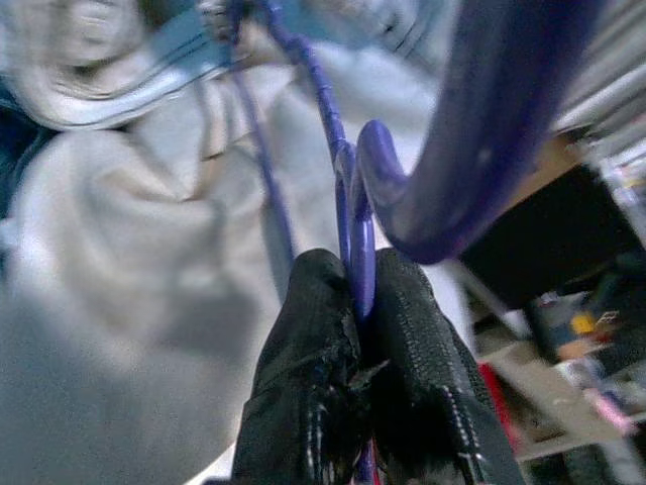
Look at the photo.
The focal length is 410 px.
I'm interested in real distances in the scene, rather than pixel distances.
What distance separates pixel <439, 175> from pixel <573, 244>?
about 979 mm
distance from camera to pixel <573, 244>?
about 873 mm
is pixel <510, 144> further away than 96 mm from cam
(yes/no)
no
